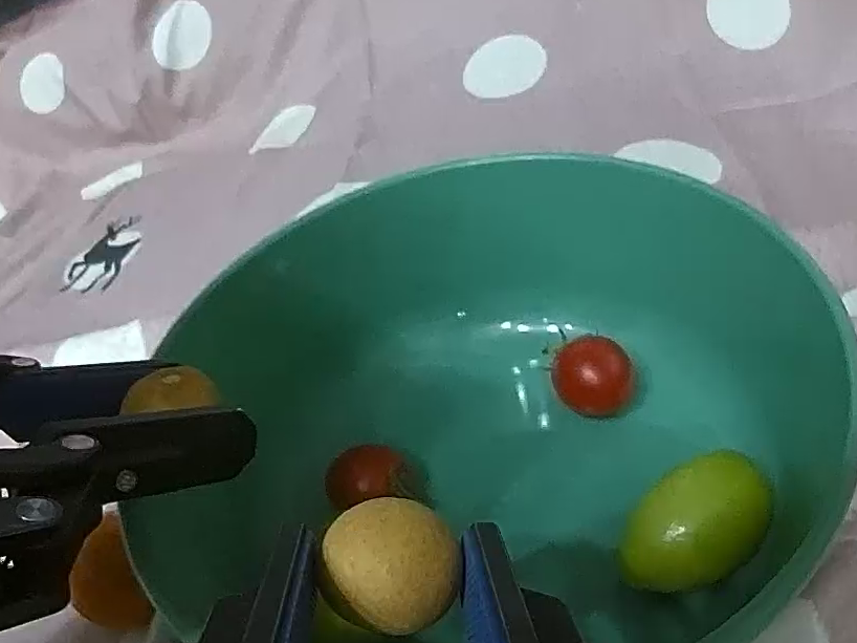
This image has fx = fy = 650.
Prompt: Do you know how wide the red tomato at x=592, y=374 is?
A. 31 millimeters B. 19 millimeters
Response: A.

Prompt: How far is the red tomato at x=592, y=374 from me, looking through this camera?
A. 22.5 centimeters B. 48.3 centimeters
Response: A.

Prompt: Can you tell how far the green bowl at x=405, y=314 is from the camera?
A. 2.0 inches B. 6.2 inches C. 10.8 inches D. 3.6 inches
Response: C.

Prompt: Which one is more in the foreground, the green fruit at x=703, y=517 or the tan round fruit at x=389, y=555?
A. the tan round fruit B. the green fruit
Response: A.

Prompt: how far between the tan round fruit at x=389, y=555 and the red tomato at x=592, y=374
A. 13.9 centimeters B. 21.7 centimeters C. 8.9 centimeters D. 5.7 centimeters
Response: A.

